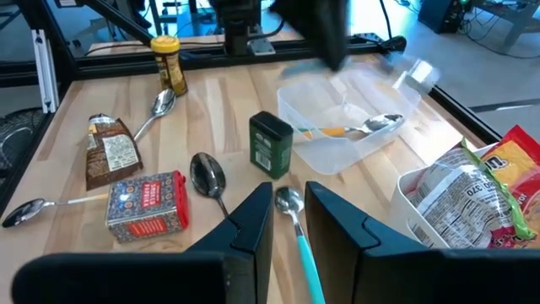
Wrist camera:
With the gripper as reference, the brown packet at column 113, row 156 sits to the left.
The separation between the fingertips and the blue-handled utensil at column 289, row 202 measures 10.0 in.
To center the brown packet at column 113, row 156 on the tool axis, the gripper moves 9.5 in to the left and 3.8 in down.
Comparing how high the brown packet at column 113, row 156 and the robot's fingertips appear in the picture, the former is higher.
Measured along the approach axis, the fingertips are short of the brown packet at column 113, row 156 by 11.1 in.
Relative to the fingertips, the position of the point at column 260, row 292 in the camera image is lower.
